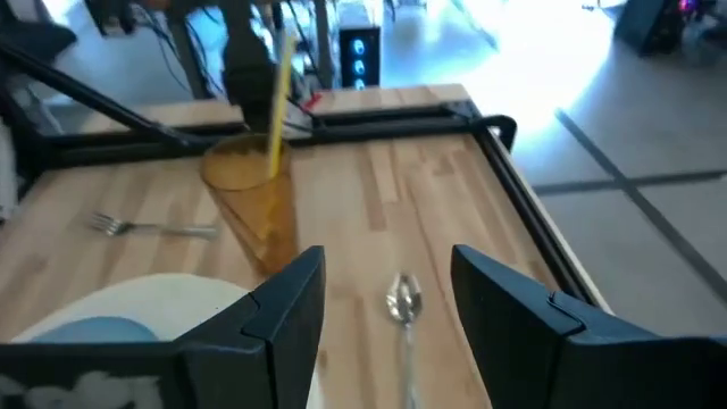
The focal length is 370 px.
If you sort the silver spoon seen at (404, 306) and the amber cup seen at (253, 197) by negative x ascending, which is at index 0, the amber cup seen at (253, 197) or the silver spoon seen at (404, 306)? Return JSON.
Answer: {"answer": "the silver spoon"}
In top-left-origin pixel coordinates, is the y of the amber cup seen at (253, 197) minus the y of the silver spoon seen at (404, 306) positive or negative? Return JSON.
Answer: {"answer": "negative"}
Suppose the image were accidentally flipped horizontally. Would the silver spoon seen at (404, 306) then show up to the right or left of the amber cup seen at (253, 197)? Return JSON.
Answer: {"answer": "left"}
